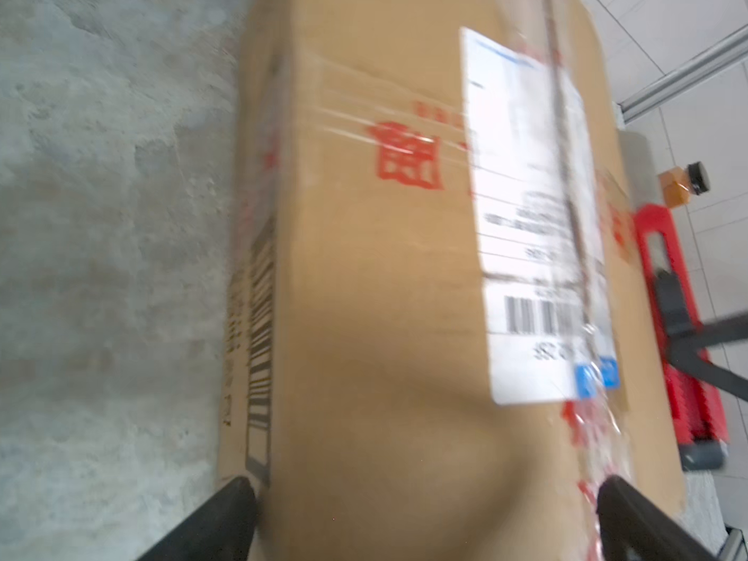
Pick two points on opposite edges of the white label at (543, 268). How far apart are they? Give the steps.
True span: about 12.4 cm
Endpoints: (522, 55), (556, 400)
Span in the image = sqrt((556 - 522)^2 + (400 - 55)^2) = 347 px
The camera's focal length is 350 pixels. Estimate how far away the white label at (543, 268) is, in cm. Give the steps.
Depth = focal length * true span / span in the image = 350 * 12.4 / 347 = 12.5 cm
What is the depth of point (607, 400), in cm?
13.6
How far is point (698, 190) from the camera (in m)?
0.50
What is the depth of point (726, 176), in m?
0.61
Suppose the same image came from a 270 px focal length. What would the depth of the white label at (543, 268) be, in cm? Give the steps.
Depth = focal length * true span / span in the image = 270 * 12.4 / 347 = 9.6 cm
